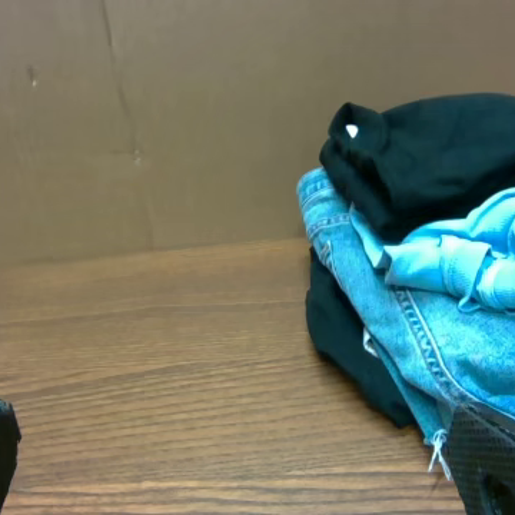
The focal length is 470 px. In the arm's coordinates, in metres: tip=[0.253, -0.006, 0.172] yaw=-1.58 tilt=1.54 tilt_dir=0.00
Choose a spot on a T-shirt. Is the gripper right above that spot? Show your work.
T-shirt: pixel (494, 143)
Spot straight below the gripper: below the picture
Gap right in the picture ≈ 0.192 m
Gap up in the picture ≈ 0.279 m
Picture right, in the arm's axes = (cos(yaw), sin(yaw)) = (cos(-1.58), sin(-1.58)) = (-0.009, -1.000)
Picture up, in the arm's axes = (-sin(yaw), cos(yaw)) = (1.000, -0.009)
Move = gap right * picture right + gap up * picture up = 0.192 * (-0.009, -1.000) + 0.279 * (1.000, -0.009) = (0.277, -0.195) m
Goal = tip + move = (0.253, -0.006) + (0.277, -0.195) = (0.530, -0.201) m
Length of the move = sqrt(0.277^2 + (-0.195)^2) = 0.339 m
Lined up (within 0.02 m)? 0.339 >= 0.02, so no
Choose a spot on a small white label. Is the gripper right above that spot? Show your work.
Small white label: pixel (354, 129)
Spot straight below the gripper: below the picture
Gap right in the picture ≈ 0.111 m
Gap up in the picture ≈ 0.387 m
Picture right, in the arm's axes = (cos(yaw), sin(yaw)) = (cos(-1.58), sin(-1.58)) = (-0.009, -1.000)
Picture up, in the arm's axes = (-sin(yaw), cos(yaw)) = (1.000, -0.009)
Move = gap right * picture right + gap up * picture up = 0.111 * (-0.009, -1.000) + 0.387 * (1.000, -0.009) = (0.386, -0.114) m
Goal = tip + move = (0.253, -0.006) + (0.386, -0.114) = (0.639, -0.120) m
Length of the move = sqrt(0.386^2 + (-0.114)^2) = 0.402 m
Lined up (within 0.02 m)? 0.402 >= 0.02, so no
